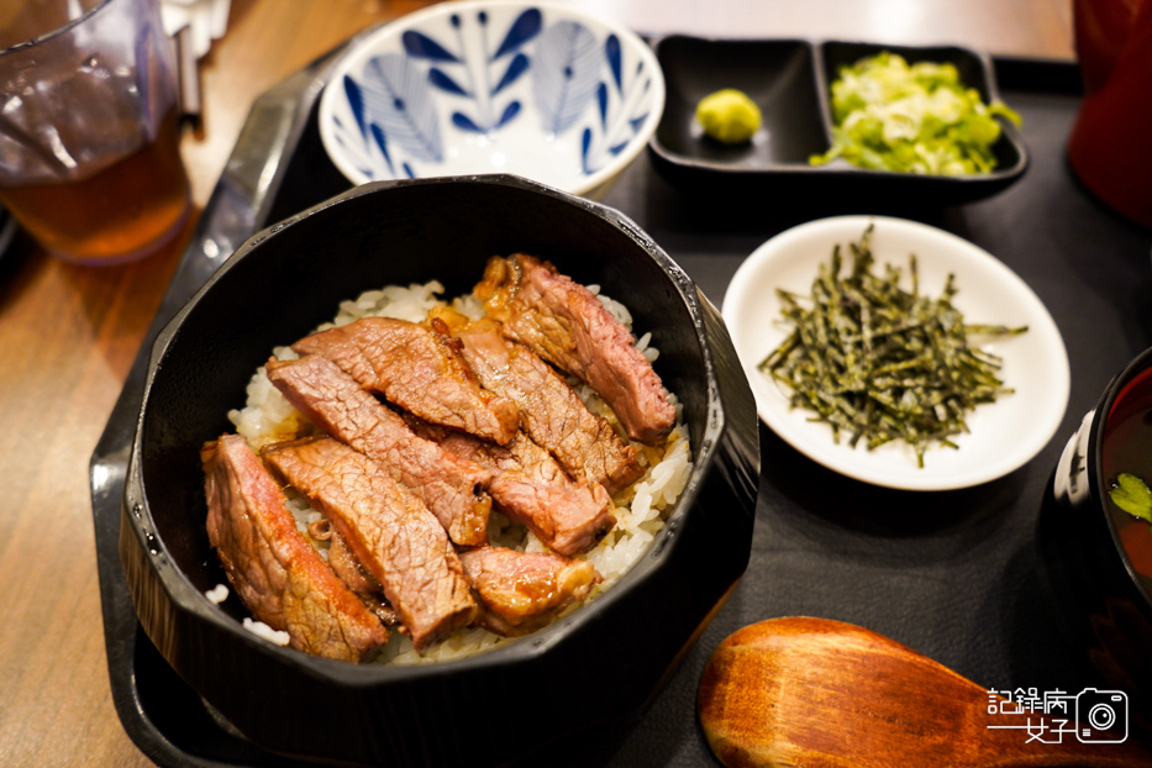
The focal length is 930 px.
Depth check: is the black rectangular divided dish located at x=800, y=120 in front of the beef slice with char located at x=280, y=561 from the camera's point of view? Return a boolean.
False

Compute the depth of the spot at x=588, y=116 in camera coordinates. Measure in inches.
13.6 in.

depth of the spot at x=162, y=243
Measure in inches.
13.0 in.

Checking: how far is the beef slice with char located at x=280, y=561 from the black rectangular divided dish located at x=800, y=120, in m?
0.263 m.

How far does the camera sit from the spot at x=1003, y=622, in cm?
25.6 cm.

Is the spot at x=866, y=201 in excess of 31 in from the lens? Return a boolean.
False

